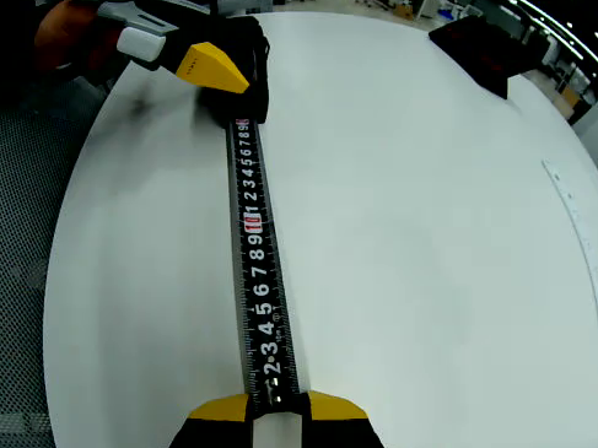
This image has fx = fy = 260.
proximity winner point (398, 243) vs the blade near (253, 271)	The blade near (253, 271).
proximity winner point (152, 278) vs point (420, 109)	Point (152, 278).
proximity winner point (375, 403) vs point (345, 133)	Point (375, 403).
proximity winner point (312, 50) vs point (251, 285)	Point (251, 285).
